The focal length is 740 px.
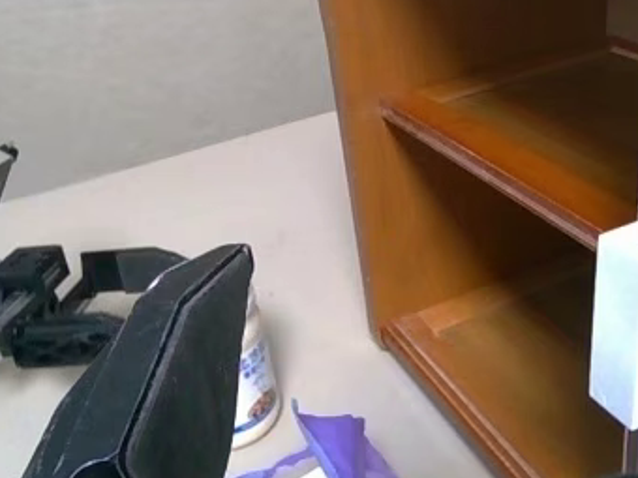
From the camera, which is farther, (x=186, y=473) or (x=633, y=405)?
(x=633, y=405)

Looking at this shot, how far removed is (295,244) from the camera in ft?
1.76

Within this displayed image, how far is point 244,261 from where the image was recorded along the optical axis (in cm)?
11.1

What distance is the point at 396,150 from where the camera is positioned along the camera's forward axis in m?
0.36

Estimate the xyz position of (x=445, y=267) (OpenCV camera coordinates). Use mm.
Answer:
(70, 15, 406)

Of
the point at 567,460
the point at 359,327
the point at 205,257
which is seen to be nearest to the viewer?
the point at 205,257

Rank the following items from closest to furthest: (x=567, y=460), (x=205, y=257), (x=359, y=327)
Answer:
(x=205, y=257)
(x=567, y=460)
(x=359, y=327)

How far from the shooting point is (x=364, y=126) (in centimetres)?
35.0

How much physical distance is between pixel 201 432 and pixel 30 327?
1.095ft

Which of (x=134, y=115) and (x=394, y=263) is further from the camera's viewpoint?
(x=134, y=115)

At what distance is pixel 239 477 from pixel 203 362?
0.26 metres

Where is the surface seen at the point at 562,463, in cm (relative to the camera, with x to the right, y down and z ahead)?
(10.3, 9.5, 31.1)

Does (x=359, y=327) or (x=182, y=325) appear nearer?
(x=182, y=325)

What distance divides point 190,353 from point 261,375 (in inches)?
11.44

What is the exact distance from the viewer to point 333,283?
48.8cm

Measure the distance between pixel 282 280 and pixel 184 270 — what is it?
0.40m

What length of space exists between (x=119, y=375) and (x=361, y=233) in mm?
305

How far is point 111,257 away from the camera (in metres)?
0.44

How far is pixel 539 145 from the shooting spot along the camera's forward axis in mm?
288

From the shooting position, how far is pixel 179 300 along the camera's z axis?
0.09m

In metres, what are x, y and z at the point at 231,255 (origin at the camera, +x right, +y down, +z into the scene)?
(-0.012, 0.002, 0.107)

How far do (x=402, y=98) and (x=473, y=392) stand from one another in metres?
0.15

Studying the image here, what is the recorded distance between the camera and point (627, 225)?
0.646ft
